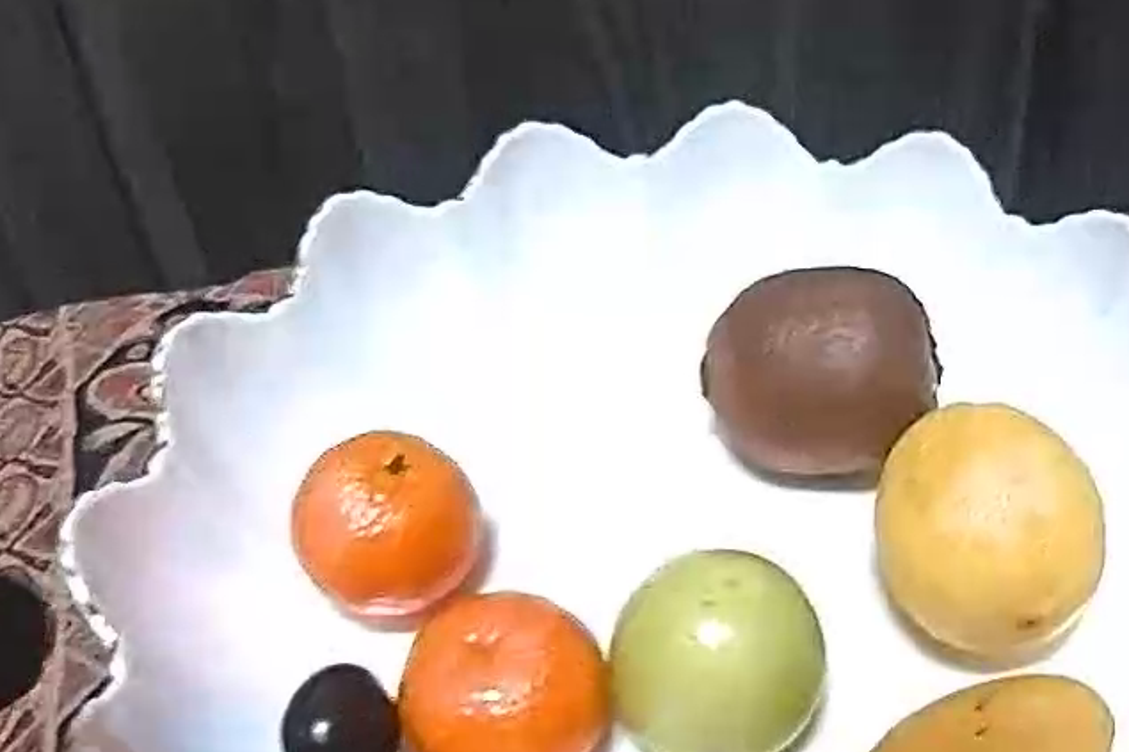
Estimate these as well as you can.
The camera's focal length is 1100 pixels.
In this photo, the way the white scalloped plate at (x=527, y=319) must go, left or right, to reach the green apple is right.
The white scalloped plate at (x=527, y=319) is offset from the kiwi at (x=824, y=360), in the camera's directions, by 8 cm left, 2 cm up and 5 cm forward.
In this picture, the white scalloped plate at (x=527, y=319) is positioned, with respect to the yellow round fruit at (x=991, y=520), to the left.
